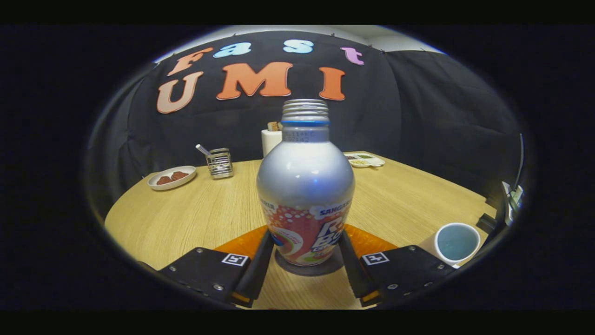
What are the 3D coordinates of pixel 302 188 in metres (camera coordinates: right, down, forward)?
(0.001, 0.009, 0.079)

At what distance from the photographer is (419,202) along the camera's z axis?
284 mm

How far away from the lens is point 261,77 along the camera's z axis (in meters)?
0.56

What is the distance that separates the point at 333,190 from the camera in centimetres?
8.2

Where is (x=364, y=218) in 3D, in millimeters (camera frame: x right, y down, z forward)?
(116, 94, 252)

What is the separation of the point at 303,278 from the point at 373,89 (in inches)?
38.47

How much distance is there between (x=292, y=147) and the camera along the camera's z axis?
0.282ft

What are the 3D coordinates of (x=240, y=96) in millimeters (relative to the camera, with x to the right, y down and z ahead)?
(-282, -412, 580)

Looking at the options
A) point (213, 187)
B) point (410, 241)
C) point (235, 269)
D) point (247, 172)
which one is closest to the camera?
point (235, 269)

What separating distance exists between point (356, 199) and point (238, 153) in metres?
0.60

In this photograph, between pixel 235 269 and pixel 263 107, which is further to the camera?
pixel 263 107

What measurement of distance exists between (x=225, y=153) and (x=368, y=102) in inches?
30.76

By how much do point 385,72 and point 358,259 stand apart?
3.579 ft

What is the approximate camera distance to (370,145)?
823 millimetres

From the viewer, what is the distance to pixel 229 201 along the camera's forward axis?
1.015 ft

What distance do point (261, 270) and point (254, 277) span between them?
0.02m

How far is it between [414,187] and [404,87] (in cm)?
83.0

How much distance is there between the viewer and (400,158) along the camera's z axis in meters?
0.90

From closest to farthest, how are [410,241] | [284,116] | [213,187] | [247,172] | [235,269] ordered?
[235,269] < [284,116] < [410,241] < [213,187] < [247,172]

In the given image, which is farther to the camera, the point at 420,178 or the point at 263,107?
the point at 263,107

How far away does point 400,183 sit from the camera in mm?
396

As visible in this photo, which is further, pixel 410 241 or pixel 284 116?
pixel 410 241

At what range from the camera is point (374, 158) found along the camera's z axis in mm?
601
